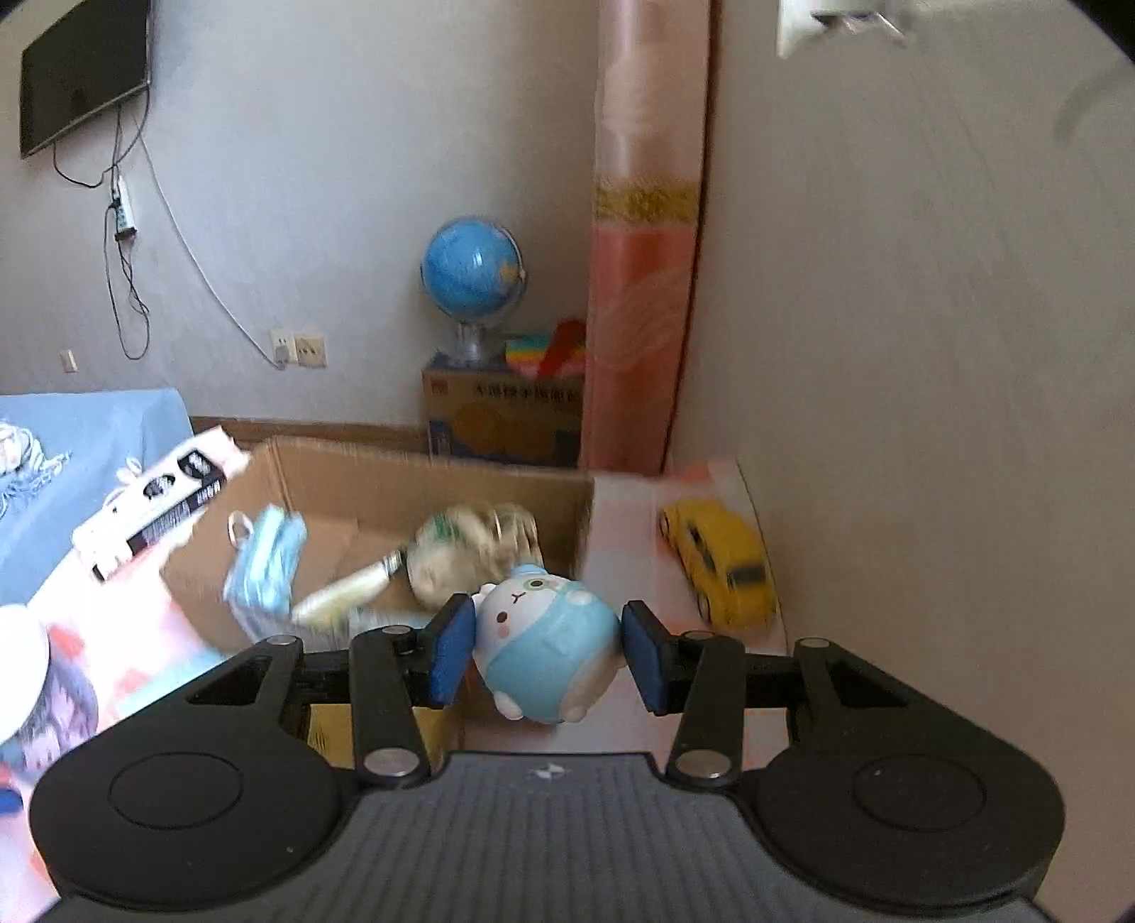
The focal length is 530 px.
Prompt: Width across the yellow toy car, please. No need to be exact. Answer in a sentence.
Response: The width across the yellow toy car works out to 5cm.

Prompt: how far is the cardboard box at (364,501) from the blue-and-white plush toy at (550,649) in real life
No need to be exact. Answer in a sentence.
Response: The Euclidean distance from the blue-and-white plush toy at (550,649) to the cardboard box at (364,501) measures 26cm.

